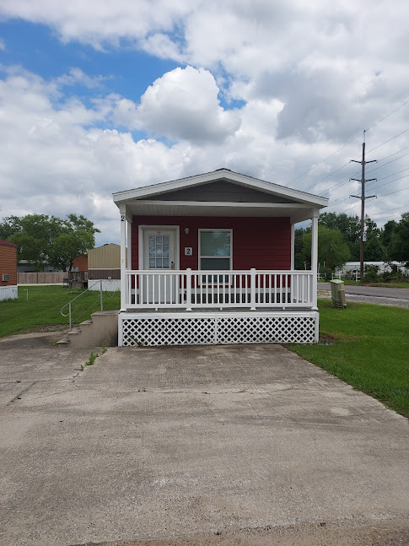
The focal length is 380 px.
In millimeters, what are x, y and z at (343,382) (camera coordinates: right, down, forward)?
(2117, 1668, 5820)

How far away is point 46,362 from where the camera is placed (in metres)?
7.24

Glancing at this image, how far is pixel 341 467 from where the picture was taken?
3.27m

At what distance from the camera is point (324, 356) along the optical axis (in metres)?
7.45

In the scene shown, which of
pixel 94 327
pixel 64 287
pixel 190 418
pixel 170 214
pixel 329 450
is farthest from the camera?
pixel 64 287

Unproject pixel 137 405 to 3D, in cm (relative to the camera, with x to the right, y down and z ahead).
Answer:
(-85, 168, 485)

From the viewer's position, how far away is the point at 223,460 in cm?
339

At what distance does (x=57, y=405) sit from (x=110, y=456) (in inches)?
67.8

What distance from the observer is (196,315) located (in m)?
8.73

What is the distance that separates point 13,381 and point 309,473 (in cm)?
479

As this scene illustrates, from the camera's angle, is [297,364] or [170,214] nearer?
[297,364]

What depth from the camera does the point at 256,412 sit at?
459cm

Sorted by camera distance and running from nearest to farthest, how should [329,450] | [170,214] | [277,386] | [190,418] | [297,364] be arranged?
[329,450], [190,418], [277,386], [297,364], [170,214]

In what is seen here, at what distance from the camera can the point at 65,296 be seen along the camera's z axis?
2405 cm

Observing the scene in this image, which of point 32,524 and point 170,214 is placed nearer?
point 32,524

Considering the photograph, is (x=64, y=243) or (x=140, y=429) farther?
(x=64, y=243)

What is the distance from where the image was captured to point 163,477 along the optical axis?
3.11 meters

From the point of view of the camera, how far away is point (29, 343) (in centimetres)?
917

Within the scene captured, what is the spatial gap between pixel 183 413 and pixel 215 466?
1318 millimetres

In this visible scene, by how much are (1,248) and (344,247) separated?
169ft

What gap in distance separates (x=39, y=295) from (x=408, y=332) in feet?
73.3

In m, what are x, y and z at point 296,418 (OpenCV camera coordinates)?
(1.06, 1.67, 4.39)

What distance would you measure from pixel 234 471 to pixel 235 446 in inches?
17.9
